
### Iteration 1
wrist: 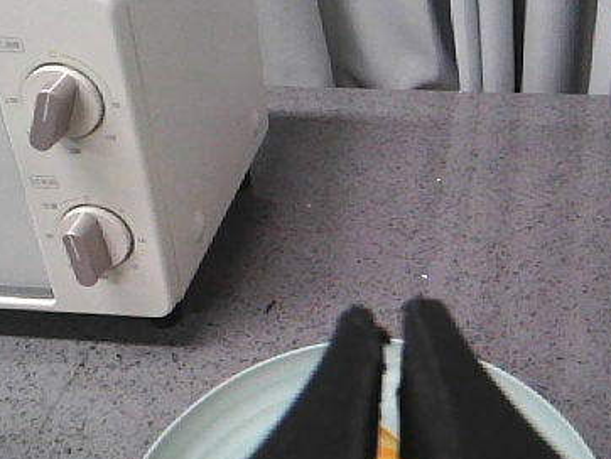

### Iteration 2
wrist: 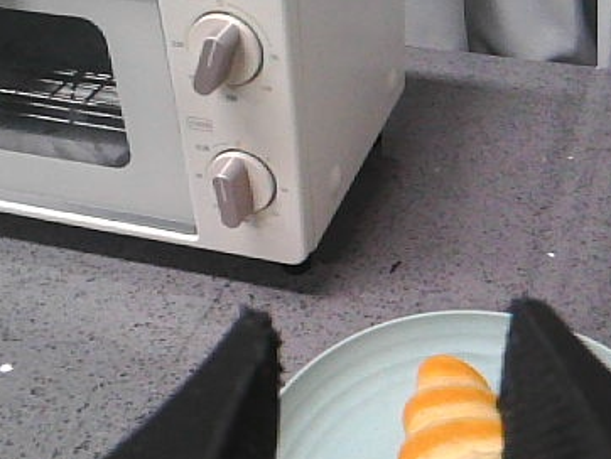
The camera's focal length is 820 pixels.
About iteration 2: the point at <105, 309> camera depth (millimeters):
472
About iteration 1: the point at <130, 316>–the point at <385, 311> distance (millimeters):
144
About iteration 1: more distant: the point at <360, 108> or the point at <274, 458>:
point at <360, 108>
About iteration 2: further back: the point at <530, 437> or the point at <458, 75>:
point at <458, 75>
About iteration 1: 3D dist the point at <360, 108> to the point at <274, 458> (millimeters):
619
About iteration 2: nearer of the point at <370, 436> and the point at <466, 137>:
point at <370, 436>
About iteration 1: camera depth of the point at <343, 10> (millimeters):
727
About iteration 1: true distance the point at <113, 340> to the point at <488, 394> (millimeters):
410
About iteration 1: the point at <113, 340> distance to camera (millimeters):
477
